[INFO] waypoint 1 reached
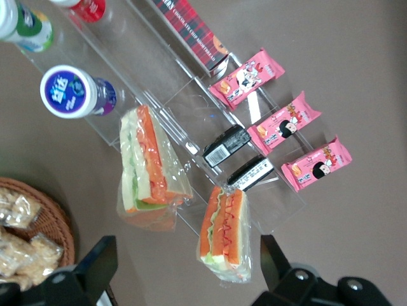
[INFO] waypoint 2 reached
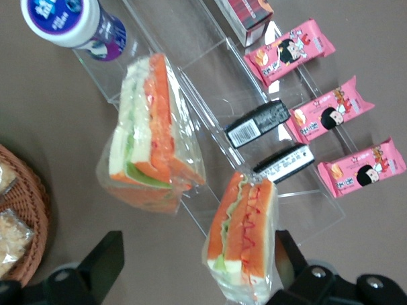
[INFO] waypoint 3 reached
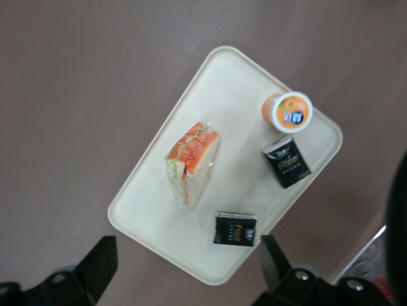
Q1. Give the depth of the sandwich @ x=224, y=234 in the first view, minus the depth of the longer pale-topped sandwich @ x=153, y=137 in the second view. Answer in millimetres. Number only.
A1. 83

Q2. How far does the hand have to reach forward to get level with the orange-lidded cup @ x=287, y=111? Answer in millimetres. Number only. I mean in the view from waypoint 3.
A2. 183

